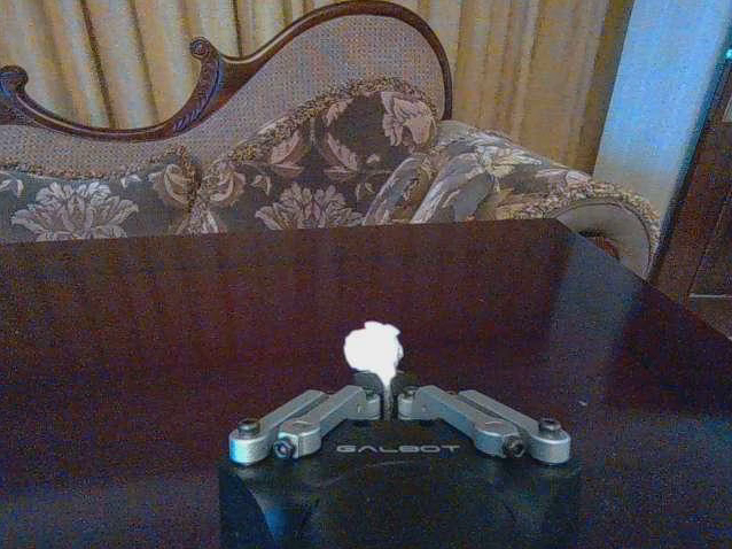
what is the distance from camera to the spot at pixel x=527, y=131 minus the distance to the spot at pixel x=561, y=352
A. 3.427 m B. 1.919 m
B
Taking the spot at pixel x=357, y=296 as the reference, how far behind it is the spot at pixel x=217, y=62 in depth?
A. 4.528 m B. 1.727 m C. 1.067 m D. 2.797 m
C
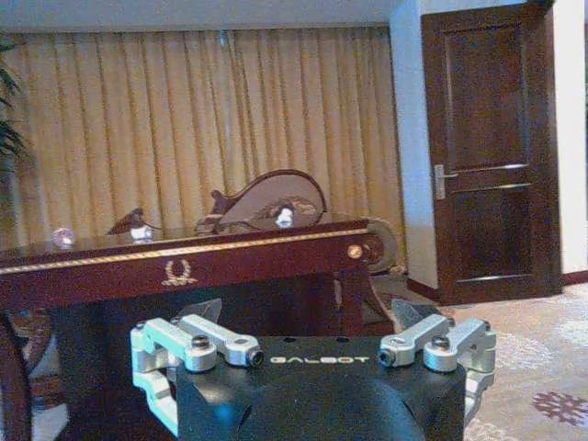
what is the distance from camera to the spot at pixel x=401, y=122 minus the distance to the table at pixel x=184, y=258
A. 0.559 m B. 3.363 m C. 1.016 m D. 1.849 m
D
Taking the spot at pixel x=76, y=337 as the reference, how far behind it is the spot at pixel x=462, y=298 in depth?
A. 0.632 m B. 0.344 m C. 1.158 m
C
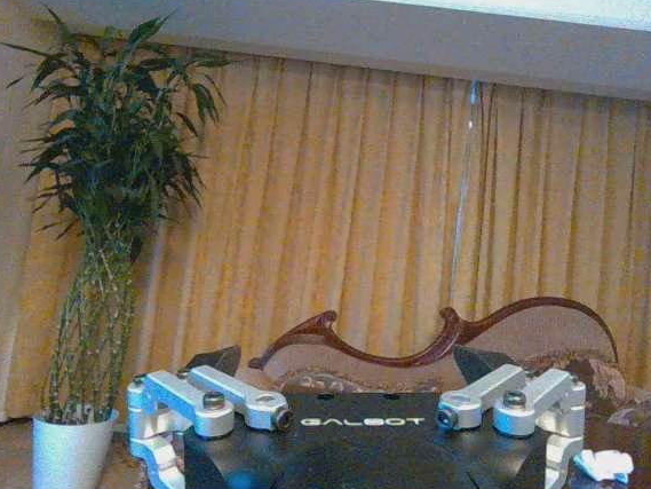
what is the distance from camera to the spot at pixel x=5, y=125 minus the distance to the paper ball at pixel x=604, y=465
A. 1.757 m B. 0.941 m C. 0.503 m
A
Taking the spot at pixel x=517, y=320 as the reference, how far behind it is the spot at pixel x=28, y=412 in depth?
A. 0.848 m B. 0.434 m
B
